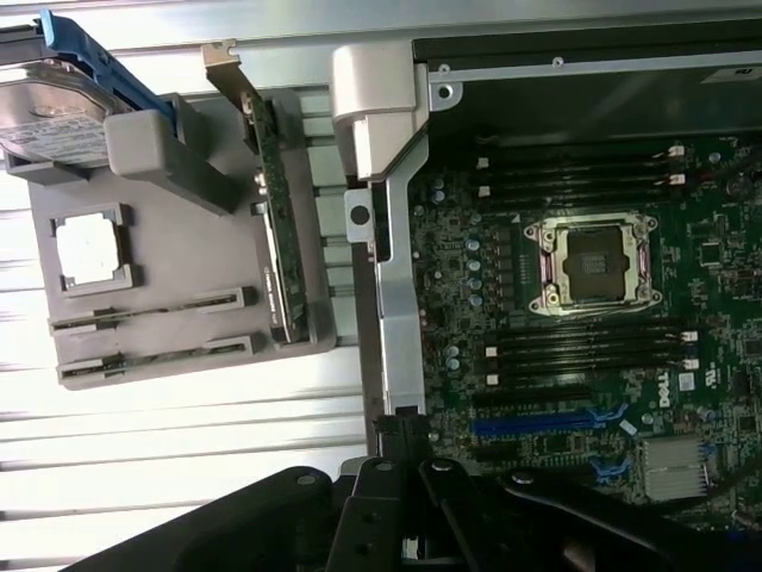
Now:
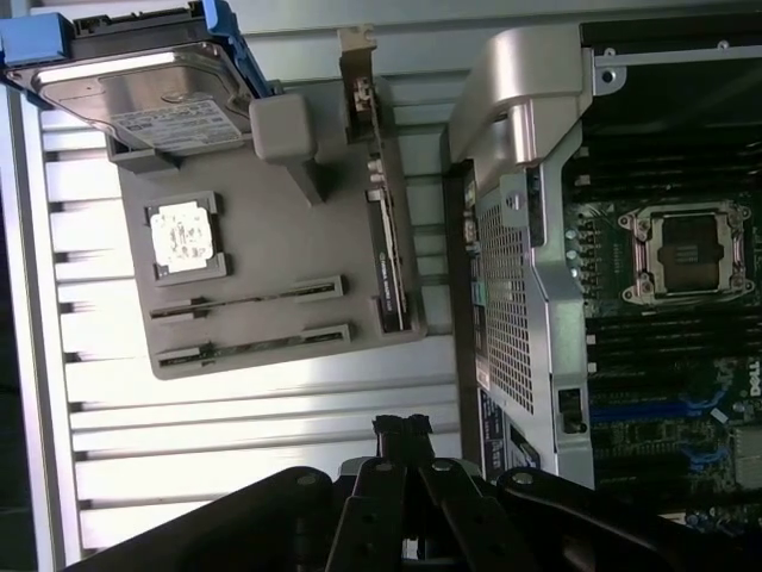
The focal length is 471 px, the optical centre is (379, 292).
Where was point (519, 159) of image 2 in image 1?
[361, 174]
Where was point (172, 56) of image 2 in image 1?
[24, 73]
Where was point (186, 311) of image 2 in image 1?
[89, 322]
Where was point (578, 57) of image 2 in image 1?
[410, 73]
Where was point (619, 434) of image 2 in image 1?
[527, 446]
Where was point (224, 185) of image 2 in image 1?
[133, 196]
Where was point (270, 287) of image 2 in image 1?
[178, 298]
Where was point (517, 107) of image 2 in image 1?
[356, 123]
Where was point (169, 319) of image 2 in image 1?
[75, 330]
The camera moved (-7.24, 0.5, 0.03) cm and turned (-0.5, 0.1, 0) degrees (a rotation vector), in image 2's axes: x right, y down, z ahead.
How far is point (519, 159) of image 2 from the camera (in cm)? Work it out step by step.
In image 1: (361, 174)
Lens distortion: small
Without the rotation = (361, 174) rotated by (0.5, -0.1, 0) degrees = (360, 170)
Disparity in x = 360 - 519 = -159 px
Pixels from centre = 360 - 379 = -19 px
Depth = (focal length * move right - pixels from centre * move ahead) / disparity = (471 * (-7.24) - (-19) * 0.03) / (-159) = (-3410.04 - (-0.57)) / (-159) = -3409.47 / (-159) = 21.4 cm
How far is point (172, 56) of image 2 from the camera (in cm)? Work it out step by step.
In image 1: (24, 73)
Lens distortion: small
Without the rotation = (24, 73) rotated by (0.5, -0.1, 0) degrees = (21, 68)
Disparity in x = 21 - 172 = -151 px
Pixels from centre = 21 - 379 = -358 px
Depth = (focal length * move right - pixels from centre * move ahead) / disparity = (471 * (-7.24) - (-358) * 0.03) / (-151) = (-3410.04 - (-10.74)) / (-151) = -3399.3 / (-151) = 22.5 cm
